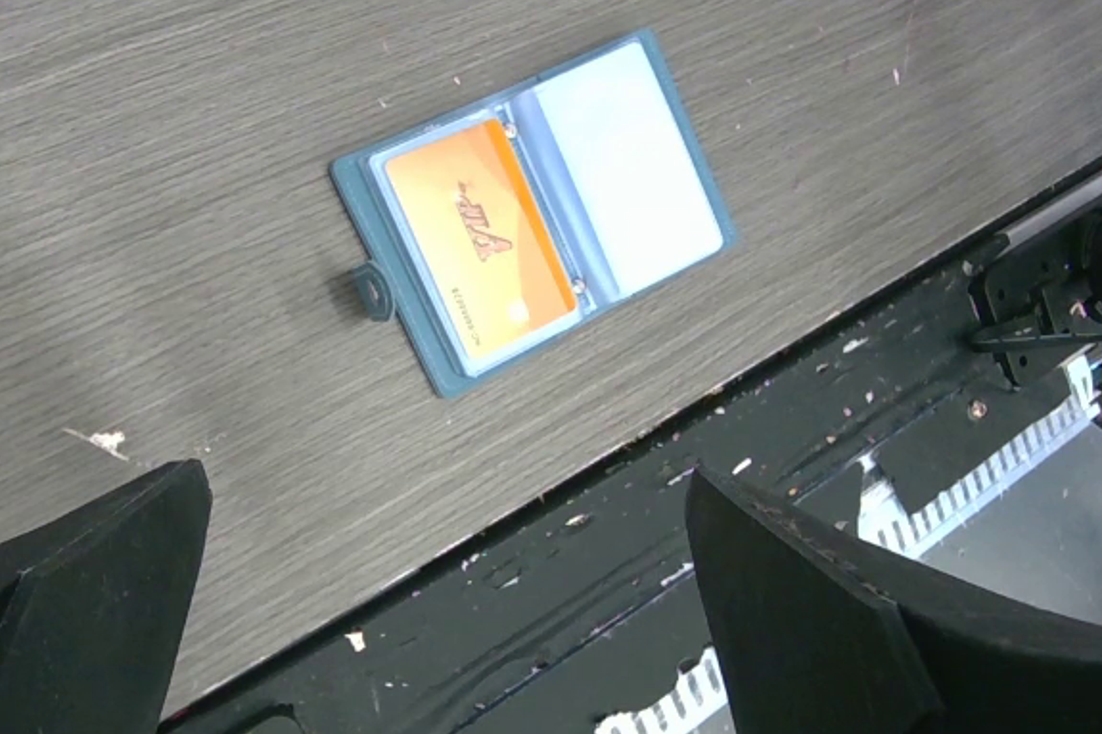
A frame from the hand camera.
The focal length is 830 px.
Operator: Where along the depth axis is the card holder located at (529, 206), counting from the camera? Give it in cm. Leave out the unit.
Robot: 34
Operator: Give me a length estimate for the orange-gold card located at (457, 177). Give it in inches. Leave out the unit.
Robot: 3
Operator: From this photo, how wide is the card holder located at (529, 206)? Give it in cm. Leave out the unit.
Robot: 10
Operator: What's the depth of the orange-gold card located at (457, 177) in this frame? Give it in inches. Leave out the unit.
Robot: 13
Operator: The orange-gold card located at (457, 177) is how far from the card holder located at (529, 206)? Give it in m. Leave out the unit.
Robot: 0.03
